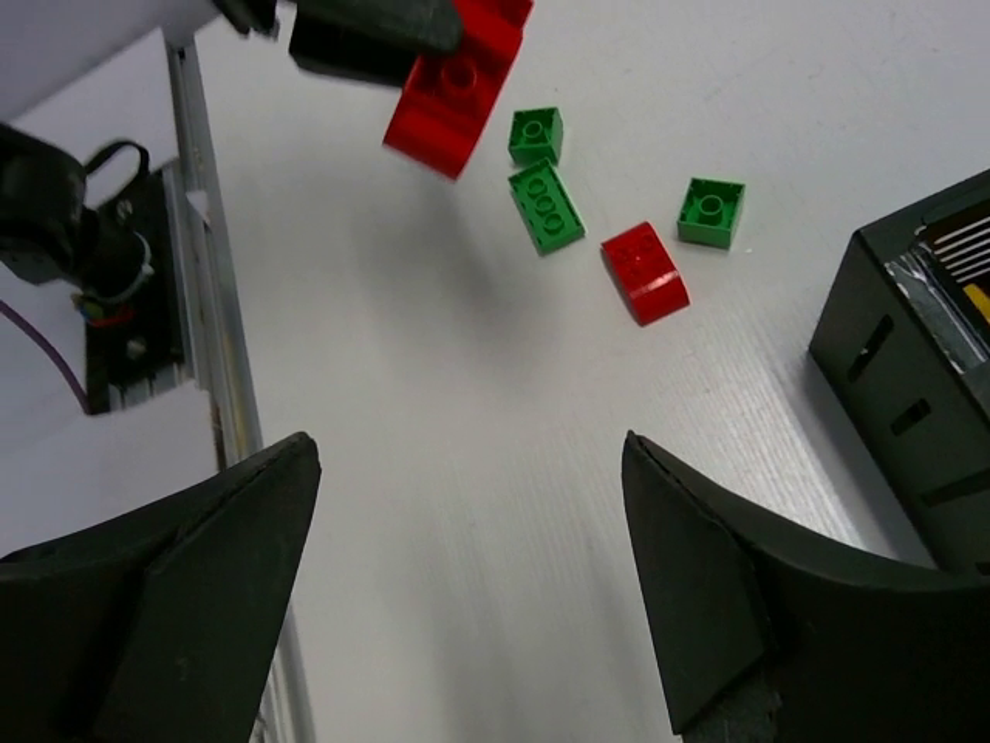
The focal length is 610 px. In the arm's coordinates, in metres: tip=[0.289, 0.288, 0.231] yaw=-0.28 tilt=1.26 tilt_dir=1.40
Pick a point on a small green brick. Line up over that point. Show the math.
Small green brick: at (551, 217)
Where the gripper would land: (605, 537)
Error right in the image ≈ -0.023 m
Error up in the image ≈ 0.206 m
Image right, in the arm's axes = (cos(yaw), sin(yaw)) = (cos(-0.28), sin(-0.28)) = (0.961, -0.276)
Image up, in the arm's axes = (-sin(yaw), cos(yaw)) = (0.276, 0.961)
Move = error right × image right + error up × image up = -0.023 × (0.961, -0.276) + 0.206 × (0.276, 0.961) = (0.035, 0.204) m
Target = tip + move = (0.289, 0.288) + (0.035, 0.204) = (0.324, 0.492) m
Length of the move = √(0.035² + 0.204²) = 0.207 m
Lined up before the move (within 0.02 m)? 0.207 ≥ 0.02, so no
